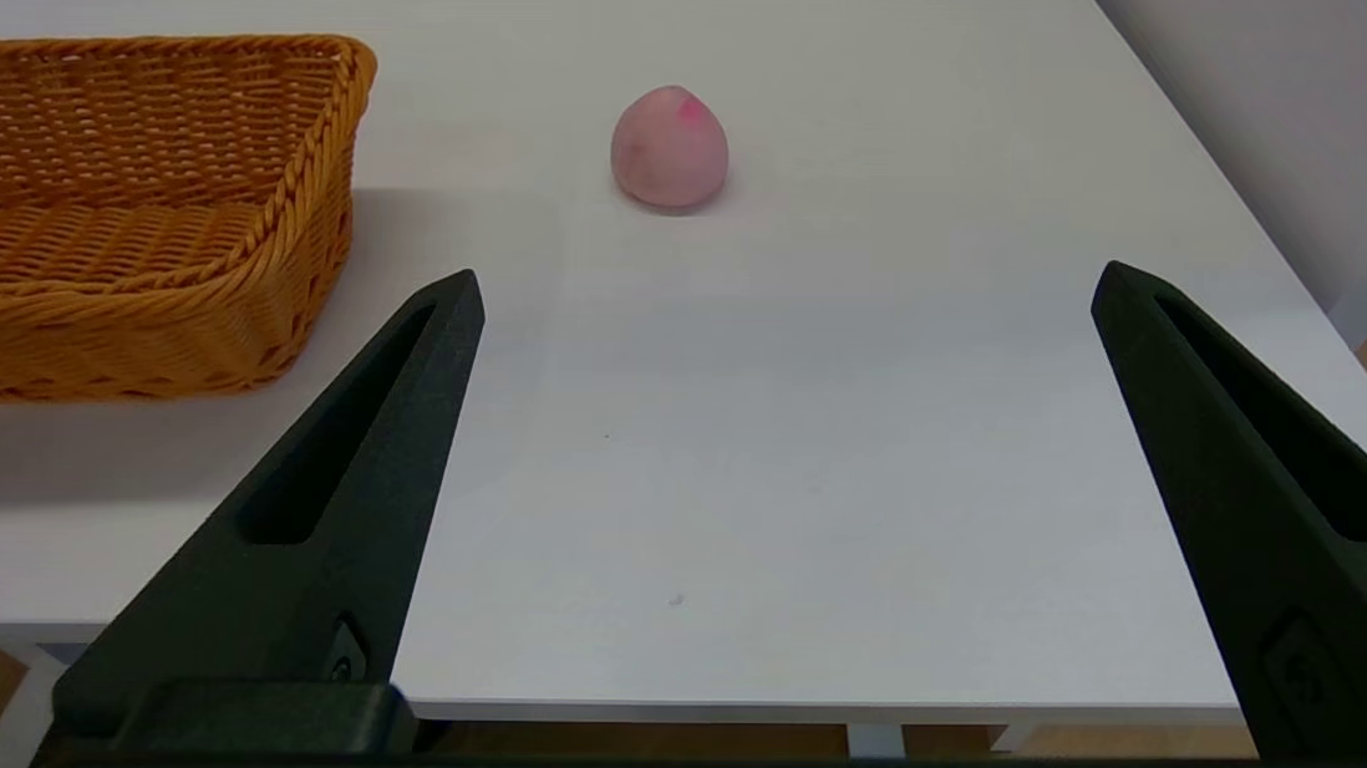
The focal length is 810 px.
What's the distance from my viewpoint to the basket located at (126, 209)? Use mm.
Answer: 399 mm
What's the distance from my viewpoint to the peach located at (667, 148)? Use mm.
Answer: 394 mm
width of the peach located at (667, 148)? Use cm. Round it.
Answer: 6 cm
